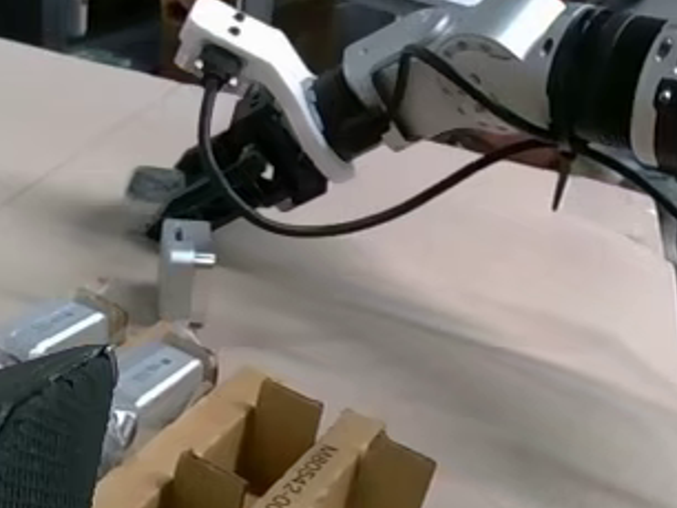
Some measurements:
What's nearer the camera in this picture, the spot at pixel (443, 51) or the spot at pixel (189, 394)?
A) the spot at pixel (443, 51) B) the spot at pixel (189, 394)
B) the spot at pixel (189, 394)
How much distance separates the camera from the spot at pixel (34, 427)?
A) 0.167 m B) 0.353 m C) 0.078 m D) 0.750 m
C) 0.078 m
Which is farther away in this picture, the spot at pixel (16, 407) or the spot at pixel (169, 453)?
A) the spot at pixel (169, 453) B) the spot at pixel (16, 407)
A) the spot at pixel (169, 453)
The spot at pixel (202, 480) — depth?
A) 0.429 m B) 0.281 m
B) 0.281 m
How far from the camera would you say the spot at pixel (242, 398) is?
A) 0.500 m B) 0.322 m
B) 0.322 m
